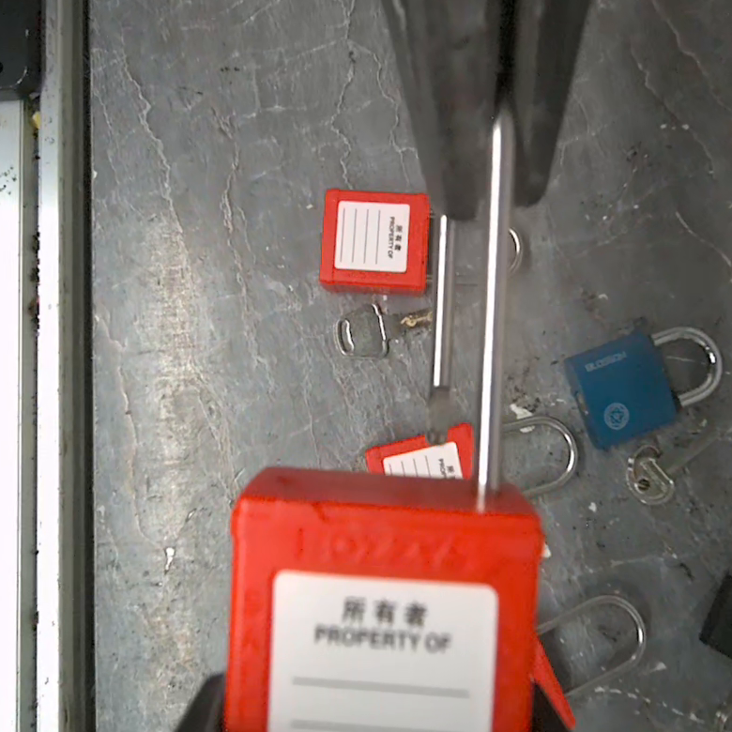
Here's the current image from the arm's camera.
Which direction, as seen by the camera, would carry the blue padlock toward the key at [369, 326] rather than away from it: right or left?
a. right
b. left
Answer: b
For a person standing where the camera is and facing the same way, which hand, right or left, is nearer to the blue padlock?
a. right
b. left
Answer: a
